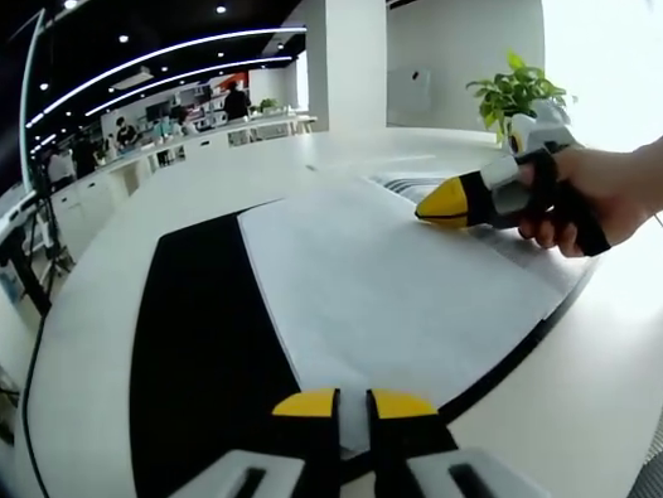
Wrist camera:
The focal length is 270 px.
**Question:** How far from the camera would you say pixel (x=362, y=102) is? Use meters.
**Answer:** Roughly 2.638 m.

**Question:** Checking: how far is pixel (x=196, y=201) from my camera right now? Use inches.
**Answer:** Close to 15.7 in.

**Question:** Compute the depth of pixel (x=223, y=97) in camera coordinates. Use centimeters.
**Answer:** Roughly 405.5 cm.

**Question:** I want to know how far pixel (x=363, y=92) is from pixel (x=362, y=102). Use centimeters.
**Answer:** Roughly 12.2 cm in a straight line.

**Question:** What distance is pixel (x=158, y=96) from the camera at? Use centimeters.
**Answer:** I'd estimate 447.9 cm.

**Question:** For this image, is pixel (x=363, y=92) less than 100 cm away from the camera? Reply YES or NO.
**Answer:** NO

